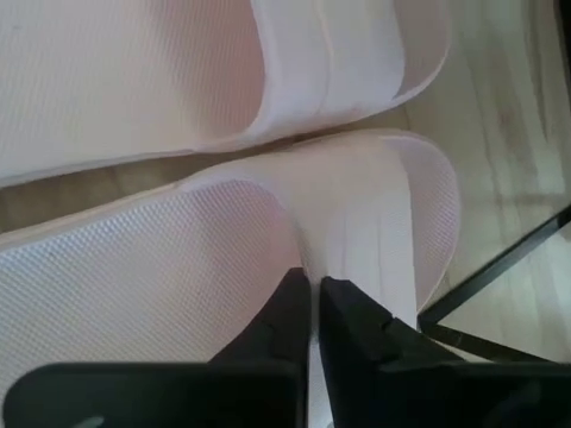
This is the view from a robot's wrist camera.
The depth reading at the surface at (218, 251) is thirteen centimetres.
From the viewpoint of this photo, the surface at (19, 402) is three centimetres away.
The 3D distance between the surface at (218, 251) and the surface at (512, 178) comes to twenty-two centimetres.
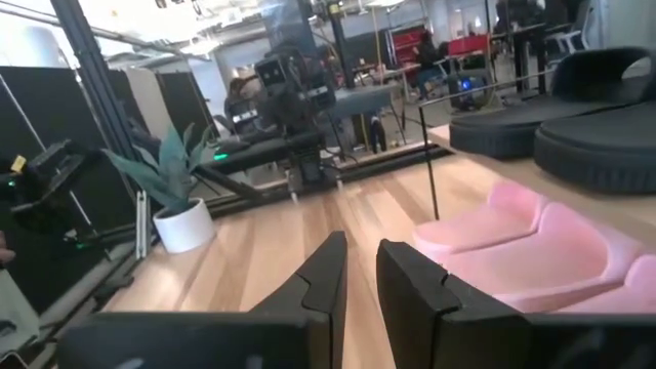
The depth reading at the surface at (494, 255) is thirty-five centimetres.
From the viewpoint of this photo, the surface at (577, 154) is fifteen centimetres away.
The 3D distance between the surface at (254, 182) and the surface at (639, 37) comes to six hundred eighteen centimetres.
